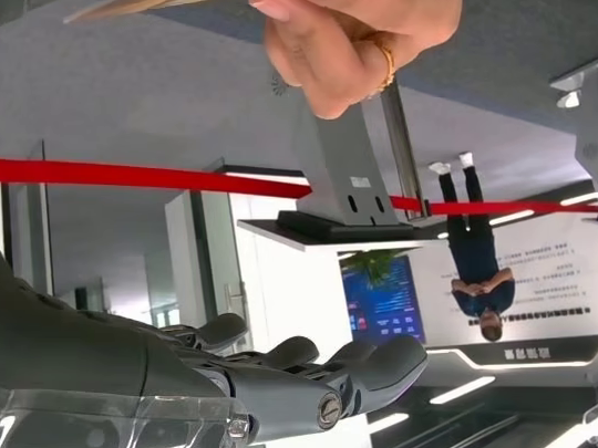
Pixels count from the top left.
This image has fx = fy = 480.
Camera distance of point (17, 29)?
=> 5.6 feet
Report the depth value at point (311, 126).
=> 4.1 feet
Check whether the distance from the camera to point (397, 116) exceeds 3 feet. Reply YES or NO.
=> YES
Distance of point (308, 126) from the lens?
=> 4.1 feet
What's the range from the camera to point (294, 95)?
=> 4.2 feet
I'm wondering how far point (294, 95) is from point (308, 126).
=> 0.4 feet
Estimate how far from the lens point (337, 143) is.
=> 4.1 feet
